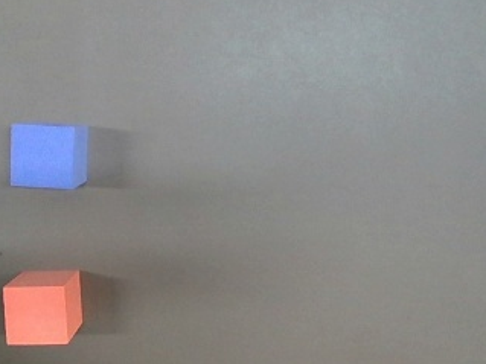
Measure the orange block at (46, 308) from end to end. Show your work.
True size ~ 7.5 cm
Edges: (5, 308), (81, 308)
Size in the image = 81 - 5 = 76 px
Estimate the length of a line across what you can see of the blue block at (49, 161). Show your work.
True size ~ 6.1 cm
Edges: (49, 124), (49, 188)
Size in the image = 188 - 124 = 64 px
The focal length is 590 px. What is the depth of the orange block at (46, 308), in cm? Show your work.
Distance from the camera = focal length * true size / size in the image = 590 * 7.5 / 76 = 58.2 cm
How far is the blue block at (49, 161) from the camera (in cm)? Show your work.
Distance from the camera = focal length * true size / size in the image = 590 * 6.1 / 64 = 56.2 cm
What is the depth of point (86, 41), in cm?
60.3
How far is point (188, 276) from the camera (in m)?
0.64
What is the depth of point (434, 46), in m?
0.60
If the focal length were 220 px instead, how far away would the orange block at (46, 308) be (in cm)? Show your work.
Distance from the camera = focal length * true size / size in the image = 220 * 7.5 / 76 = 21.7 cm
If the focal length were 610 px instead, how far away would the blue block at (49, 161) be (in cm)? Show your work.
Distance from the camera = focal length * true size / size in the image = 610 * 6.1 / 64 = 58.1 cm
